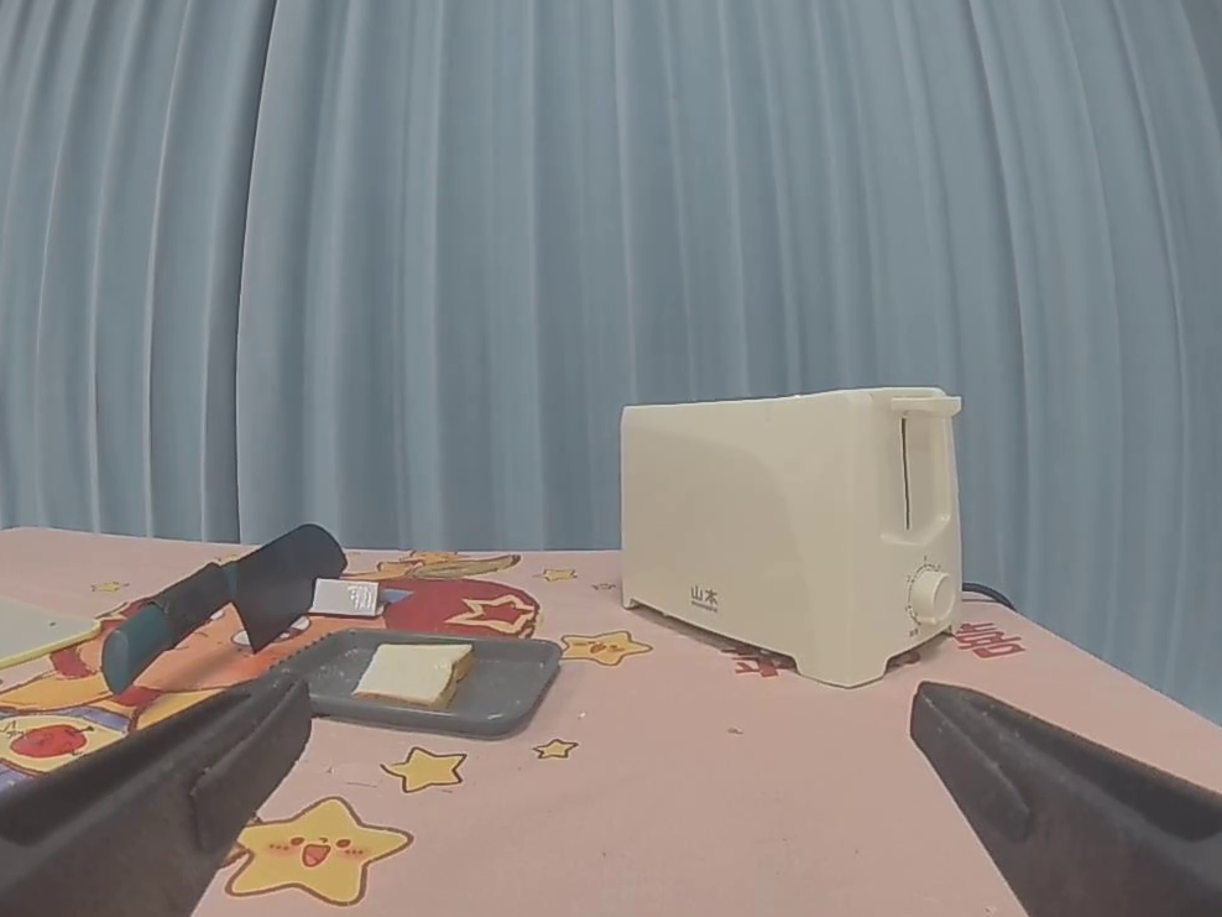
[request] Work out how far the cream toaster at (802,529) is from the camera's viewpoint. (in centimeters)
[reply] Depth: 34.3 centimeters.
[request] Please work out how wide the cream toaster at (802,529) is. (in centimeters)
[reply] I'd put it at 15.0 centimeters.
